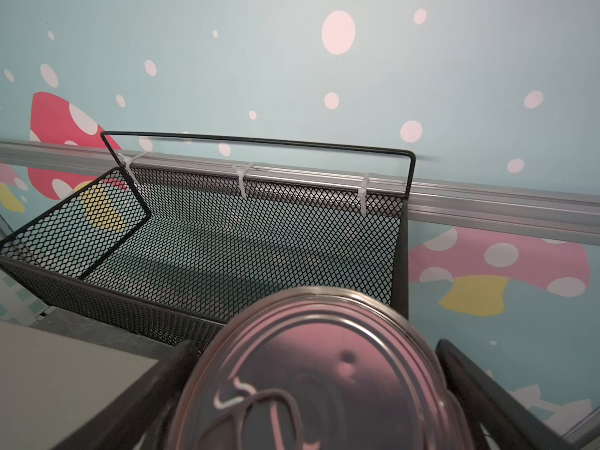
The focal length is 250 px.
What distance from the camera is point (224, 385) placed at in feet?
0.280

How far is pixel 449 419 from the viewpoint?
2.84 inches

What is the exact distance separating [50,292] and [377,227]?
0.330m

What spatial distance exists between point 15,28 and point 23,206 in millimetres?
388

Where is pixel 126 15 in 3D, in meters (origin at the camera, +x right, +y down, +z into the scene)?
(-0.193, -0.219, 0.284)

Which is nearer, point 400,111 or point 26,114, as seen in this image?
point 400,111

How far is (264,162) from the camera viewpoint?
12.47 inches

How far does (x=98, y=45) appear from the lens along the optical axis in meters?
0.316

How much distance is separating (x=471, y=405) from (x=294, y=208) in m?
0.253

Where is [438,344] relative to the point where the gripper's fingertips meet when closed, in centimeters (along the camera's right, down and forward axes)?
(4.9, -0.4, -0.1)

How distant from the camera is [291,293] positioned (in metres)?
0.104

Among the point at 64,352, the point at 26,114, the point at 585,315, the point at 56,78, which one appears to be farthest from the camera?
the point at 26,114

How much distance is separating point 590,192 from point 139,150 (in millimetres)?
529

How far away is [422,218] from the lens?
0.244 meters

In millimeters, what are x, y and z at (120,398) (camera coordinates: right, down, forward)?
(-46, 42, 70)

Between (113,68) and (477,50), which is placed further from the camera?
(113,68)

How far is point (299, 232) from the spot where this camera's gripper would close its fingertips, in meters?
0.236

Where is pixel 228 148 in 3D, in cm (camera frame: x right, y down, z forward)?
(-9.1, -9.3, 32.7)

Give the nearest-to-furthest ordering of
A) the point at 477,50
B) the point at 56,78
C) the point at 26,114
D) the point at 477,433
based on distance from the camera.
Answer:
the point at 477,433 → the point at 477,50 → the point at 56,78 → the point at 26,114

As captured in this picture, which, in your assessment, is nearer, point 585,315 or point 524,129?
point 524,129

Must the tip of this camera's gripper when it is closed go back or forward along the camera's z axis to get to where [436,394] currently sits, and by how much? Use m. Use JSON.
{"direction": "back", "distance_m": 0.020}

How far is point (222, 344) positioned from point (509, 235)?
0.986 ft

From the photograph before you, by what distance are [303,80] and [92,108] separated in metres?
0.323

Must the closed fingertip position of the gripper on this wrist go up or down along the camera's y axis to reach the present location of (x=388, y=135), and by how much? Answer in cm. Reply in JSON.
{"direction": "up", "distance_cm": 13.3}

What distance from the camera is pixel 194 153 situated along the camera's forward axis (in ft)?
1.142

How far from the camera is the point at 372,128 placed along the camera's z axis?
9.88 inches

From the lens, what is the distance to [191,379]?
0.086 metres
